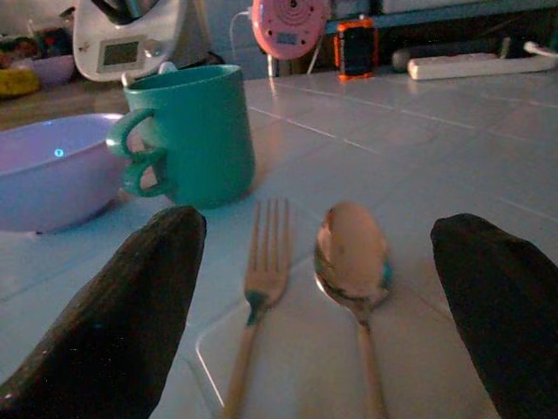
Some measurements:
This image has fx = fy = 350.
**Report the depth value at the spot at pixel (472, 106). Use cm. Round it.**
40cm.

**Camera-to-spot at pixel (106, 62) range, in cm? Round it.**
81cm.

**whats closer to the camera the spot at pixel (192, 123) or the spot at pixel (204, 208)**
The spot at pixel (192, 123).

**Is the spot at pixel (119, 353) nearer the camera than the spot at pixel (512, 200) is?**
Yes.

